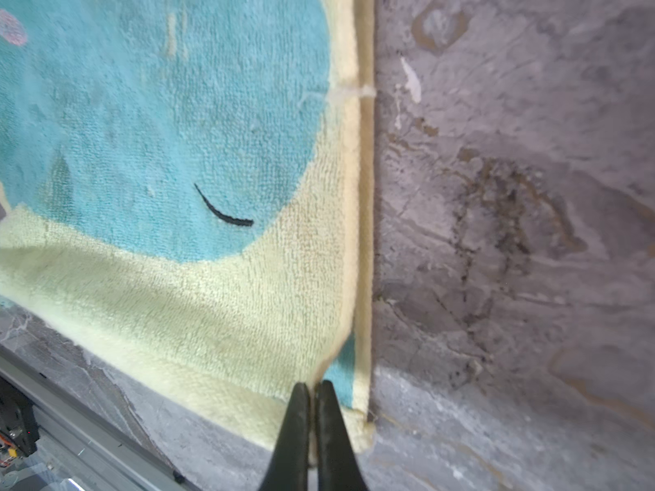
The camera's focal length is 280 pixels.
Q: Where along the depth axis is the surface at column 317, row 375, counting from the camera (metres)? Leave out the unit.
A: 0.101
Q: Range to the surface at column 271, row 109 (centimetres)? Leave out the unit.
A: 9.2
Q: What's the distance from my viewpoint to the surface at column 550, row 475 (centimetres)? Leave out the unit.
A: 9.8
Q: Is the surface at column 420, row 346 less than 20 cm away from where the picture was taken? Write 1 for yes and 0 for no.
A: 1
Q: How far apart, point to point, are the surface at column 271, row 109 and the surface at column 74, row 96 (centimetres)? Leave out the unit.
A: 10.3
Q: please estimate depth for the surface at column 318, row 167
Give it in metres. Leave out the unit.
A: 0.093
